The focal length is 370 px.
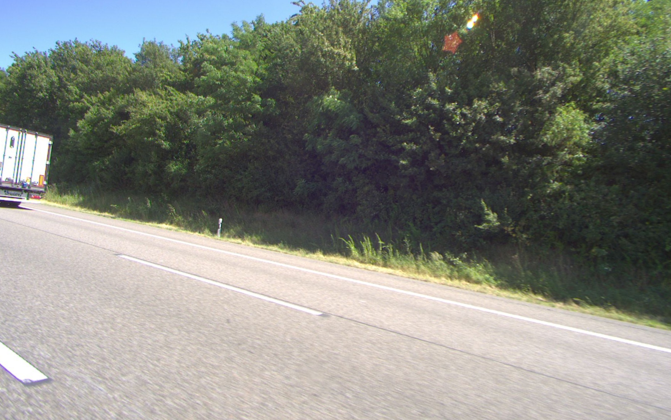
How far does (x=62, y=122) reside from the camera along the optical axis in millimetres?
41366

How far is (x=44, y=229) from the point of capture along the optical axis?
1269 cm

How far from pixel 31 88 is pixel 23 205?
25607 millimetres

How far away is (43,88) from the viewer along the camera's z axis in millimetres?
39233

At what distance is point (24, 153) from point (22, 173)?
3.09 feet

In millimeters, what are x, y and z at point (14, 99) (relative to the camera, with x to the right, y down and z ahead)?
(-33685, -11021, 40070)

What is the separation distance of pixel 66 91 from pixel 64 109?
2.09 metres

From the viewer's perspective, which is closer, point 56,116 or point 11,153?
point 11,153

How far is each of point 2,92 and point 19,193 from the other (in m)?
42.5

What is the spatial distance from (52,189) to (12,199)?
4939 mm

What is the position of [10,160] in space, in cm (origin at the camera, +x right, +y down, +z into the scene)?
(-1576, -228, 1845)

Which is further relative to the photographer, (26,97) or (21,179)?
(26,97)

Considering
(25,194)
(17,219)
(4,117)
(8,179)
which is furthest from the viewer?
(4,117)

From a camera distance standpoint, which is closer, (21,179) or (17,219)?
(17,219)

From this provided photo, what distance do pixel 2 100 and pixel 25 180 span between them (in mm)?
41094

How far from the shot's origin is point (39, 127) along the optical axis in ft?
131

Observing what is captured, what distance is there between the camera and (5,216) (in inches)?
614

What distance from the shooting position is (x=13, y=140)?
18.5 meters

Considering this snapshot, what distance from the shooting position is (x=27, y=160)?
62.4 feet

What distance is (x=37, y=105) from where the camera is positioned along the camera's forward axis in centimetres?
3914

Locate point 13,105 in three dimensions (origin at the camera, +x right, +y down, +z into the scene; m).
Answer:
(-34.99, -10.74, 41.53)

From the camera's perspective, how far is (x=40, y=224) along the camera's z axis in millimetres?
14344

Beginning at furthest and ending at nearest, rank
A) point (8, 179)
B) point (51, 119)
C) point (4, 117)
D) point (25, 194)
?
point (4, 117)
point (51, 119)
point (25, 194)
point (8, 179)
